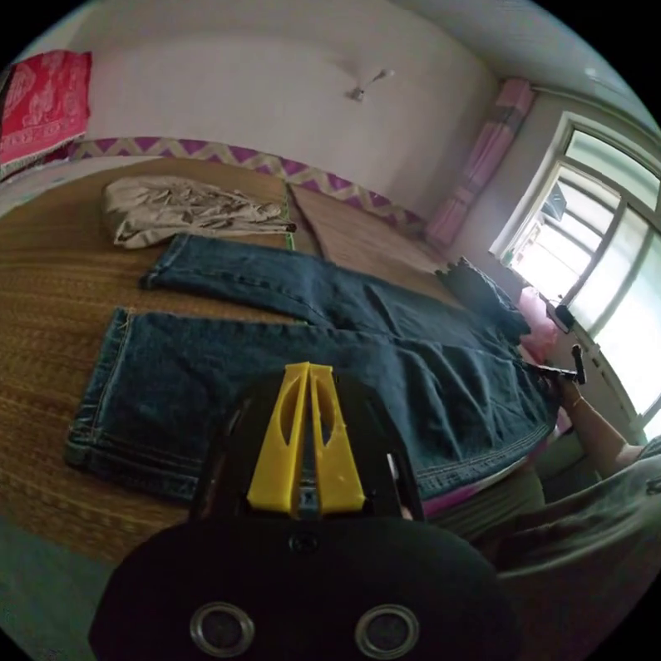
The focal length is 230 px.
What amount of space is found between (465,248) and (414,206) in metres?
0.682

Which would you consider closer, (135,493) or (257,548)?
(257,548)

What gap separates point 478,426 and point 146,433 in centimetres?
48.8

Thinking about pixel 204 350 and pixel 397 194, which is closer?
pixel 204 350

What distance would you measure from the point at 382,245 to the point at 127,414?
1135 mm

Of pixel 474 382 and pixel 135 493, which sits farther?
pixel 474 382

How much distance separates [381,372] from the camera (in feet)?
1.095

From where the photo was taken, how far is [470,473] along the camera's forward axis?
27.7cm

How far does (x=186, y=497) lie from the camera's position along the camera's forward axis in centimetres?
11.8

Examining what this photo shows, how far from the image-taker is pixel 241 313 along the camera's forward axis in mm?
304

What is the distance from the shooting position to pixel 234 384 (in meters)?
0.218

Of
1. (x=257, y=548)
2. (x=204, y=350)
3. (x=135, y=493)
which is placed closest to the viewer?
(x=257, y=548)

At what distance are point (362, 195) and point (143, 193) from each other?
2.085 m

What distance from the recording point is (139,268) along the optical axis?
0.280 metres

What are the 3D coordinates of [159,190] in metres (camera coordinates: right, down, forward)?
(-0.444, -0.394, 0.472)

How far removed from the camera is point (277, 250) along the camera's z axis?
1.561 feet

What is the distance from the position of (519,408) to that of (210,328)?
2.447ft

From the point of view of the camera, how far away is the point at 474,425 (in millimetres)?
360

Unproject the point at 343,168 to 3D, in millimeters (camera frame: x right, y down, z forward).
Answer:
(142, -1500, 1919)

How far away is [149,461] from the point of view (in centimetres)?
12.1

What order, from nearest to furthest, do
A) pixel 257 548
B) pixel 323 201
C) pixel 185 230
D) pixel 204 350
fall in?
pixel 257 548 < pixel 204 350 < pixel 185 230 < pixel 323 201

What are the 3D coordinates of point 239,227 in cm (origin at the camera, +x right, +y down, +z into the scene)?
(-19.9, -23.5, 48.0)

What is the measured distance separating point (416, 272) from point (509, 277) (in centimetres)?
138.3
